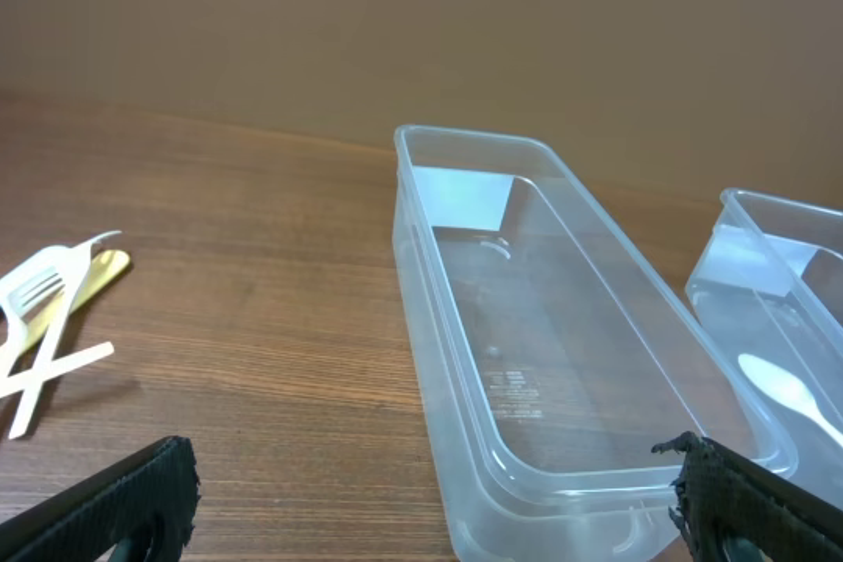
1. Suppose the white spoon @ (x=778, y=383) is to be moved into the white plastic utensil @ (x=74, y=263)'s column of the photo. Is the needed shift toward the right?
no
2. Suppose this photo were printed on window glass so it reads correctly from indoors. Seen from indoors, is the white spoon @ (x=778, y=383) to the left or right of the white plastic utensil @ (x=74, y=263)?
right
